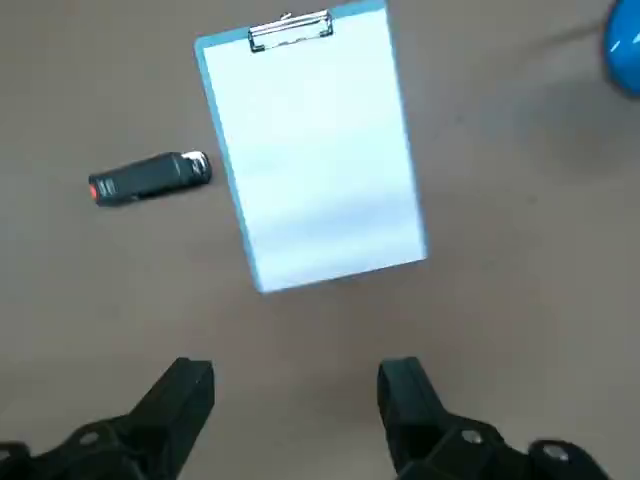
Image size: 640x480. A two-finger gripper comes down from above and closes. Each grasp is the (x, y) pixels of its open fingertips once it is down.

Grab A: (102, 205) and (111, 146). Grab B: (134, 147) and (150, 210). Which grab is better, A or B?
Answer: B

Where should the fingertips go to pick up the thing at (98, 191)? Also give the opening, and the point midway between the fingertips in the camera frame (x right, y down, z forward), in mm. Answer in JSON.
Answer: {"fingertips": [[138, 153], [153, 203]], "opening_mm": 55, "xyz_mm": [-194, -72, 422]}

